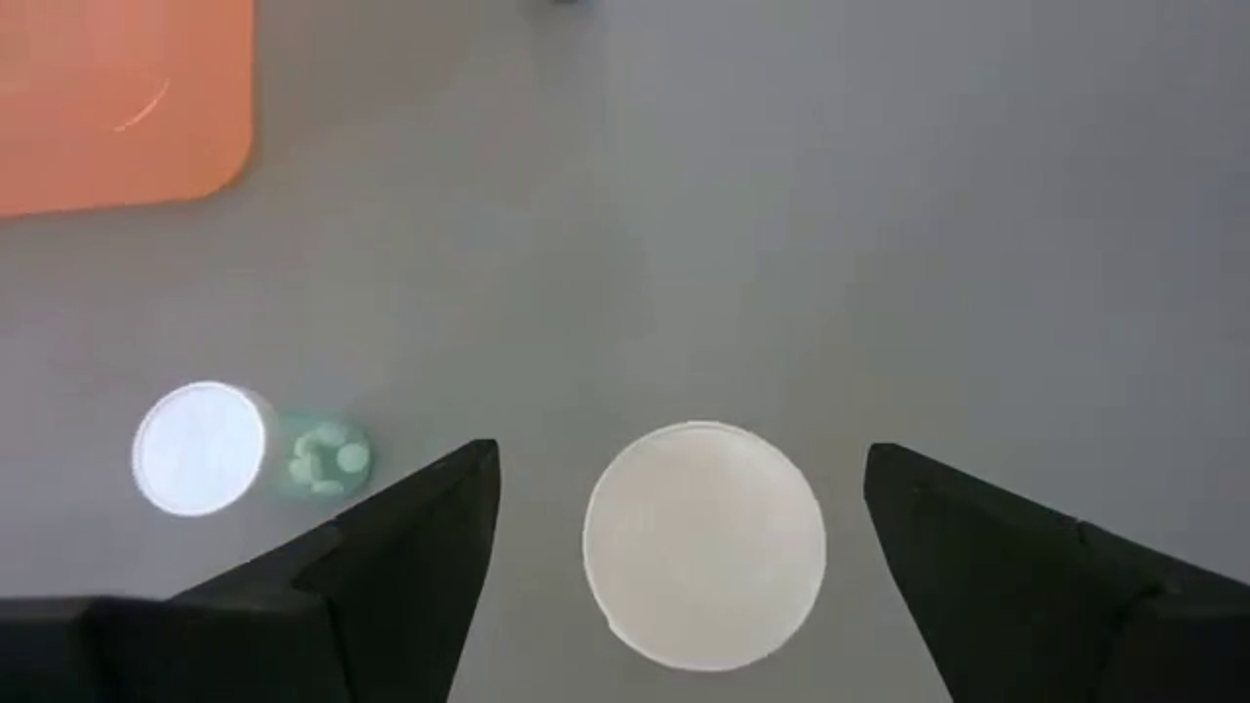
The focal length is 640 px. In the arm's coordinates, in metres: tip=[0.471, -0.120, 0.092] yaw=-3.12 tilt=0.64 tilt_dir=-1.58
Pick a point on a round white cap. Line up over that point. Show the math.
Round white cap: at (704, 541)
Going straight down, the gripper lands at: (683, 473)
Error right in the image ≈ 0.004 m
Error up in the image ≈ -0.012 m
Image right, in the arm's axes = (cos(yaw), sin(yaw)) = (cos(-3.12), sin(-3.12)) = (-1.000, -0.022)
Image up, in the arm's axes = (-sin(yaw), cos(yaw)) = (0.022, -1.000)
Move = error right × image right + error up × image up = 0.004 × (-1.000, -0.022) + (-0.012) × (0.022, -1.000) = (-0.004, 0.012) m
New position = tip + move = (0.471, -0.120) + (-0.004, 0.012) = (0.467, -0.108) m
Length of the move = √((-0.004)² + 0.012²) = 0.013 m
Lined up already (within 0.02 m)? 0.013 < 0.02, so yes
